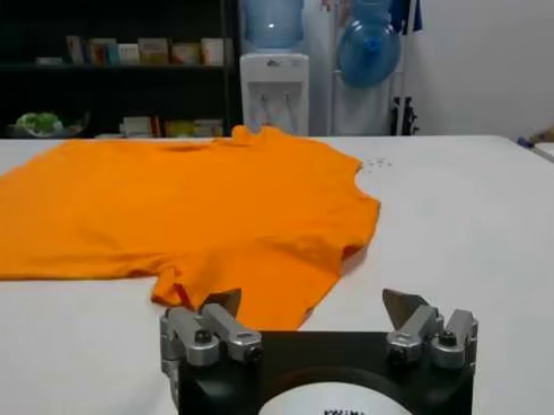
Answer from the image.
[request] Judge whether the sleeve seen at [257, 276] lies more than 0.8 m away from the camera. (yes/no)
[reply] no
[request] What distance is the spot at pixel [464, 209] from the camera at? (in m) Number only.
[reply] 0.438
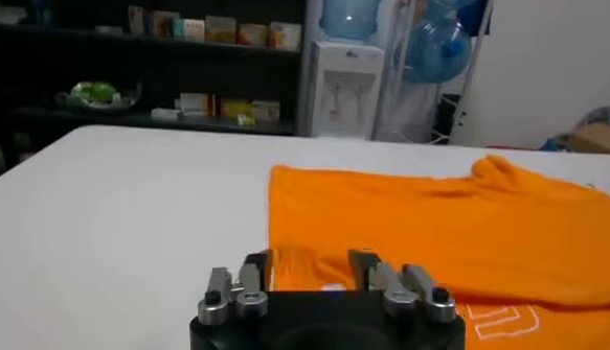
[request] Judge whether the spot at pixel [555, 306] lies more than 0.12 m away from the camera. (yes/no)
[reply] yes
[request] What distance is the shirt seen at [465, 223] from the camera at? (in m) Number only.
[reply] 0.416
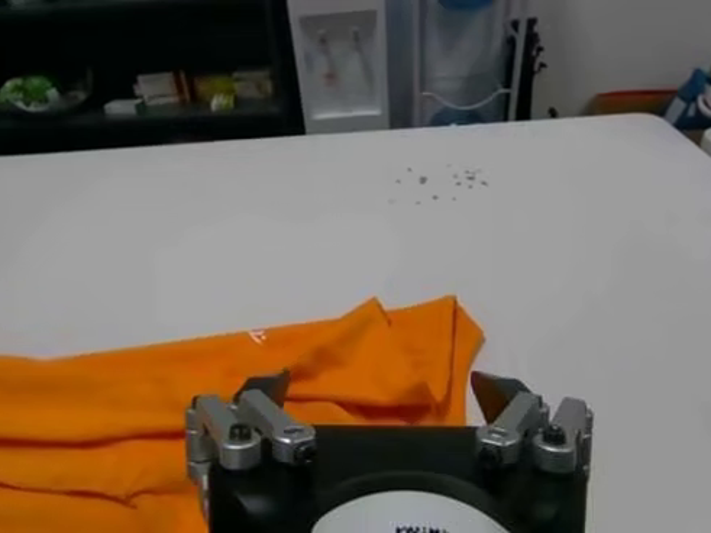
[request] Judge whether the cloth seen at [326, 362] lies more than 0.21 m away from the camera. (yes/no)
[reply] yes
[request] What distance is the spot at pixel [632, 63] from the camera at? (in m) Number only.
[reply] 1.835
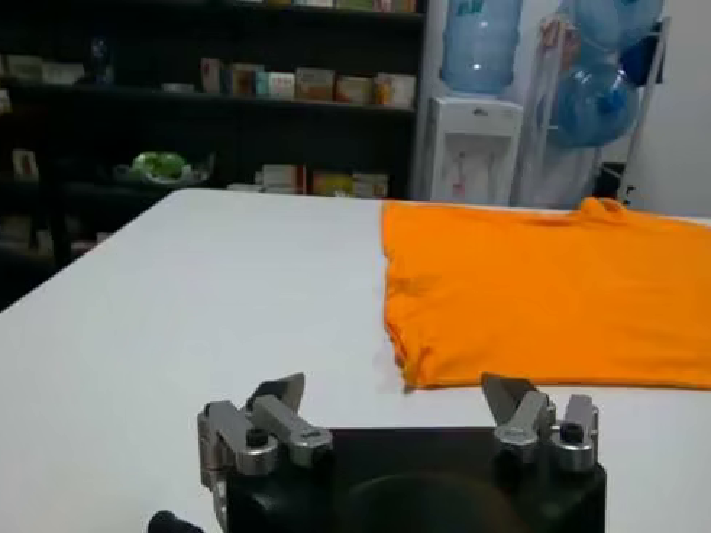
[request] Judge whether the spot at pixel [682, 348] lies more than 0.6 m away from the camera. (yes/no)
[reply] no
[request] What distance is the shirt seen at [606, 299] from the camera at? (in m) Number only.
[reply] 0.472
